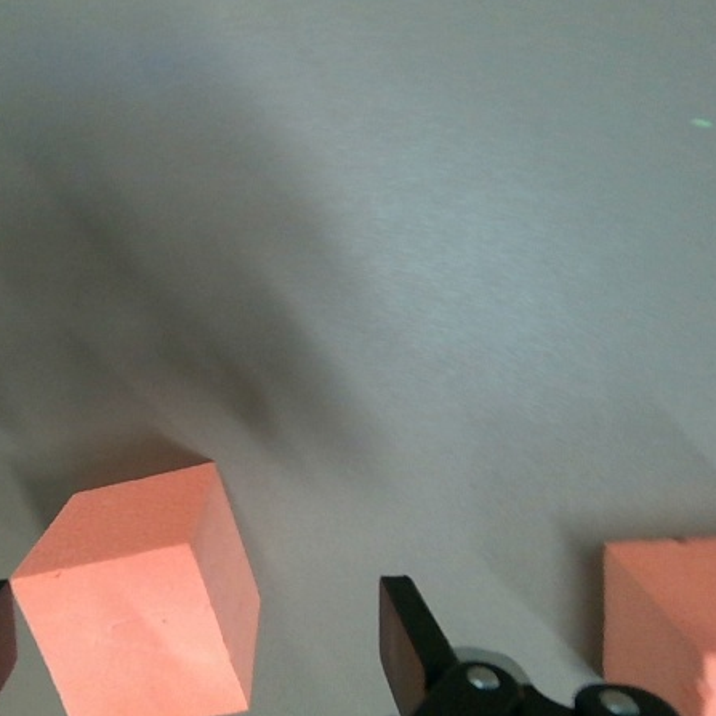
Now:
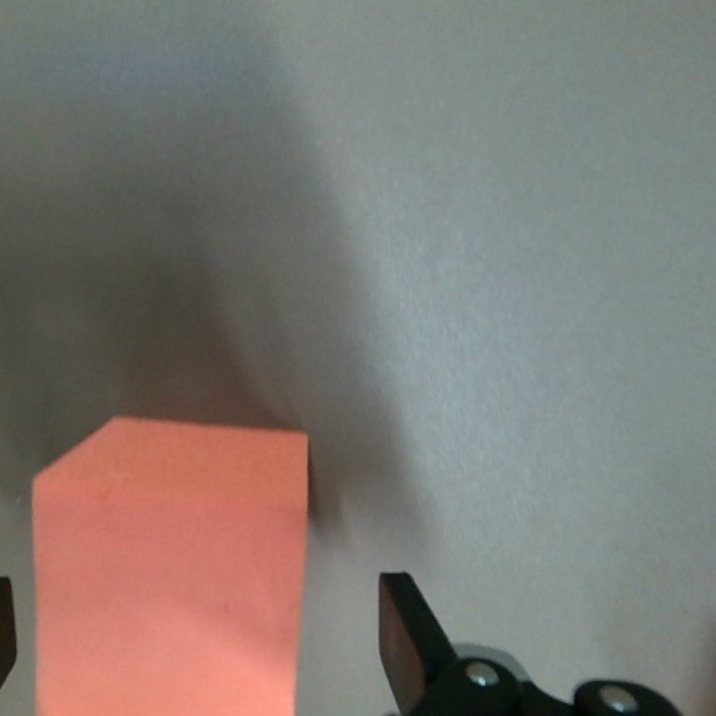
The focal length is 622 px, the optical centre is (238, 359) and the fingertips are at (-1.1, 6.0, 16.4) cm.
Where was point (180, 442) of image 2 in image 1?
[117, 504]
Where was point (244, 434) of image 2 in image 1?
[165, 480]
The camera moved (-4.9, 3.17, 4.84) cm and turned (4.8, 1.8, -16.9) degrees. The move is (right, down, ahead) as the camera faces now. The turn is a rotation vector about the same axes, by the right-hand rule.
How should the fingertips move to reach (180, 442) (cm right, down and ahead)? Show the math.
In image 1: (117, 504)
Lens distortion: small
Without the rotation = (117, 504) rotated by (-4.8, -1.8, 16.9) degrees = (48, 515)
Disparity in x = 48 - 180 = -132 px
Pixels from centre = 48 - 238 = -190 px
Depth = (focal length · move right - pixels from centre · move ahead) / disparity = (622 · (-4.9) - (-190) · 4.84) / (-132) = (-3047.8 - (-919.6)) / (-132) = -2128.2 / (-132) = 16.1 cm
Right of the camera = (x - centre x) · depth / focal length = (180 - 238) · 16.1 / 622 = -1.5 cm
Down from the camera = (y - centre y) · depth / focal length = (442 - 359) · 16.1 / 622 = 2.1 cm
From the fingertips = (right, down, depth) - fingertips = (-1.5, 2.1, 16.1) - (-1.1, 6.0, 16.4) = (-0.4, -3.9, -0.3) cm
Between the fingers? no
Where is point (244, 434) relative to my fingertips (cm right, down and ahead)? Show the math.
In image 1: (165, 480)
Lens distortion: small
Without the rotation = (165, 480) rotated by (-4.8, -1.8, 16.9) degrees = (103, 505)
Disparity in x = 103 - 244 = -141 px
Pixels from centre = 103 - 238 = -135 px
Depth = (focal length · move right - pixels from centre · move ahead) / disparity = (622 · (-4.9) - (-135) · 4.84) / (-141) = (-3047.8 - (-653.4)) / (-141) = -2394.4 / (-141) = 17.0 cm
Right of the camera = (x - centre x) · depth / focal length = (244 - 238) · 17.0 / 622 = 0.2 cm
Down from the camera = (y - centre y) · depth / focal length = (434 - 359) · 17.0 / 622 = 2.0 cm
From the fingertips = (right, down, depth) - fingertips = (0.2, 2.0, 17.0) - (-1.1, 6.0, 16.4) = (1.3, -4.0, 0.6) cm
Between the fingers? no
